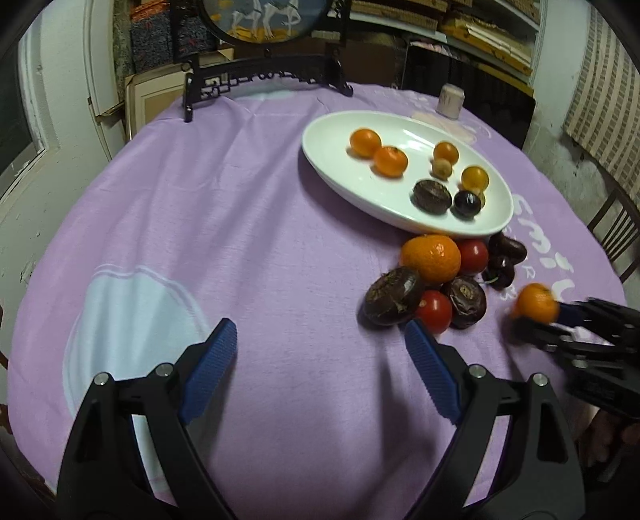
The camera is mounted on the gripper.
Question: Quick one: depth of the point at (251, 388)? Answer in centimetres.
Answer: 11.8 cm

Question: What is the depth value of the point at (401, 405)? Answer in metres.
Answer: 0.117 m

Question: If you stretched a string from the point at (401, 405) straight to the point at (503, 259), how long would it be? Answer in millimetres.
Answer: 151 mm

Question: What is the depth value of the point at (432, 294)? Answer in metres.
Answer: 0.141 m

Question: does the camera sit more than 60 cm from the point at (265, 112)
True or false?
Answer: false

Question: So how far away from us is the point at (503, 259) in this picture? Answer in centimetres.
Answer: 17.2 cm

